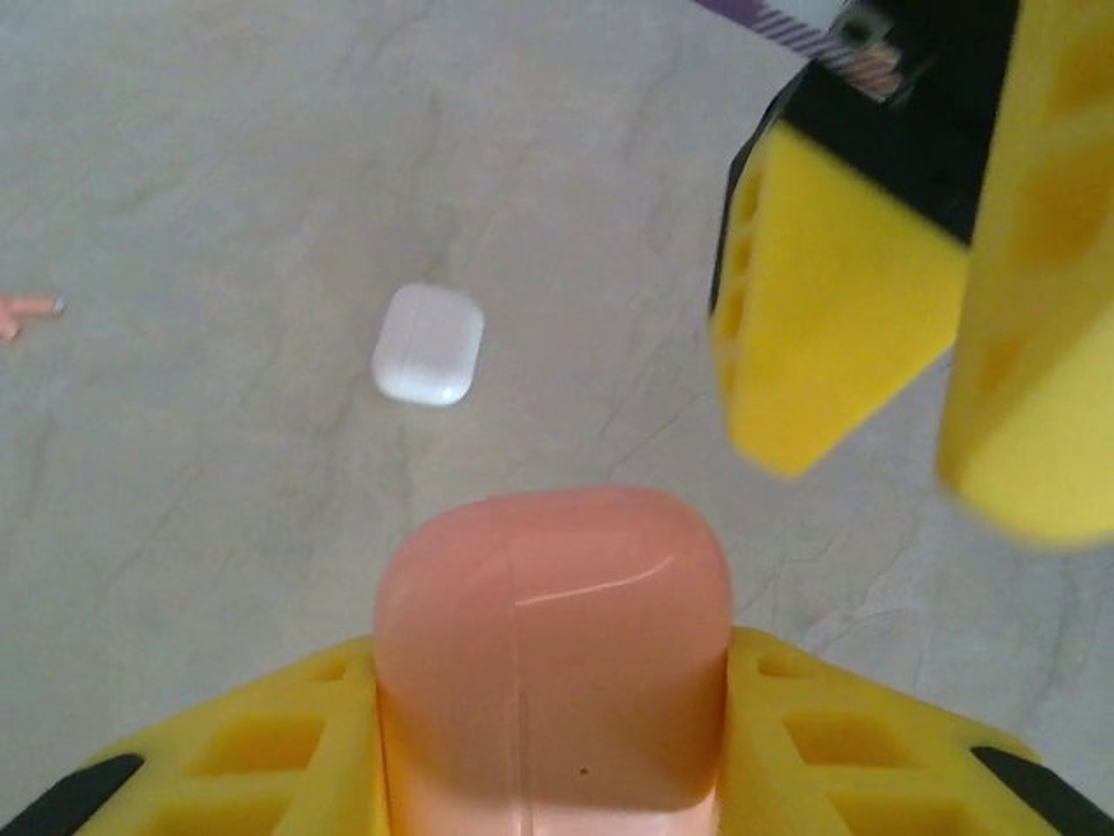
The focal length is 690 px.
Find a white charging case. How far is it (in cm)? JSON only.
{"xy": [423, 361], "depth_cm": 29.8}
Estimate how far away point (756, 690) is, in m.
0.070
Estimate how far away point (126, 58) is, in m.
0.390
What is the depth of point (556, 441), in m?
0.312
